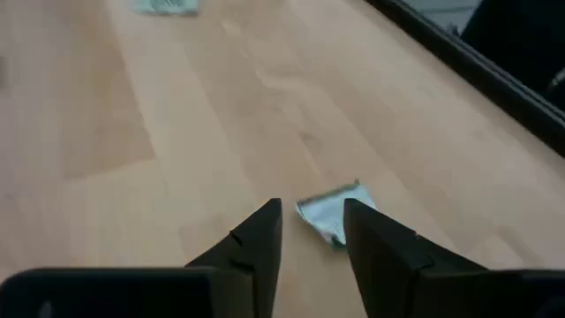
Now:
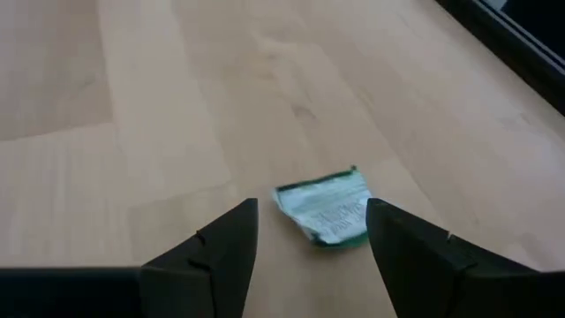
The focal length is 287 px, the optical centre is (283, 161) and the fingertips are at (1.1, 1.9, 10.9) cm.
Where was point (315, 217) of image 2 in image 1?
[331, 224]
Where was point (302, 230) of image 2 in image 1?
[322, 235]
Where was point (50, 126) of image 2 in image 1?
[104, 164]
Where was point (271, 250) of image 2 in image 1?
[298, 253]
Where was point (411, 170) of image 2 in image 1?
[404, 181]
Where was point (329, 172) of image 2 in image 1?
[337, 186]
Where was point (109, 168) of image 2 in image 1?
[157, 196]
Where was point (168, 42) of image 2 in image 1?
[188, 86]
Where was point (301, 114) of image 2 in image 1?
[308, 140]
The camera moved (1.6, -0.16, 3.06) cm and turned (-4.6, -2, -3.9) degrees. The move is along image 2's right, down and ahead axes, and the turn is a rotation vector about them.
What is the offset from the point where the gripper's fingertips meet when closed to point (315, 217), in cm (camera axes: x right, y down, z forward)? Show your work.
In image 1: (331, 224)
Lens distortion: small
With the camera's turn undone = (331, 224) rotated by (4.6, 2, 3.9) degrees = (337, 204)
Parallax in x = 337 − 315 = 22 px
Pixels from centre = 337 − 283 = 54 px
Depth = (focal length × move right − pixels from centre × move ahead) / parallax = (287 × 1.6 − 54 × 3.06) / 22 = (459.2 − 165.24) / 22 = 293.96 / 22 = 13.4 cm
Right of the camera = (x − centre x) × depth / focal length = (315 − 283) × 13.4 / 287 = 1.5 cm
Down from the camera = (y − centre y) × depth / focal length = (217 − 161) × 13.4 / 287 = 2.6 cm
From the fingertips = (right, down, depth) − fingertips = (1.5, 2.6, 13.4) − (1.1, 1.9, 10.9) = (0.4, 0.7, 2.5) cm
Would the fingertips close on that exact spot? no
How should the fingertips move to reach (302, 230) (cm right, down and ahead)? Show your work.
In image 1: (322, 235)
Lens distortion: small
With the camera's turn undone = (322, 235) rotated by (4.6, 2, 3.9) degrees = (327, 214)
Parallax in x = 327 − 302 = 25 px
Pixels from centre = 327 − 283 = 44 px
Depth = (focal length × move right − pixels from centre × move ahead) / parallax = (287 × 1.6 − 44 × 3.06) / 25 = (459.2 − 134.64) / 25 = 324.56 / 25 = 13.0 cm
Right of the camera = (x − centre x) × depth / focal length = (302 − 283) × 13.0 / 287 = 0.9 cm
Down from the camera = (y − centre y) × depth / focal length = (230 − 161) × 13.0 / 287 = 3.1 cm
From the fingertips = (right, down, depth) − fingertips = (0.9, 3.1, 13.0) − (1.1, 1.9, 10.9) = (-0.2, 1.2, 2.1) cm
Would the fingertips close on that exact spot? no
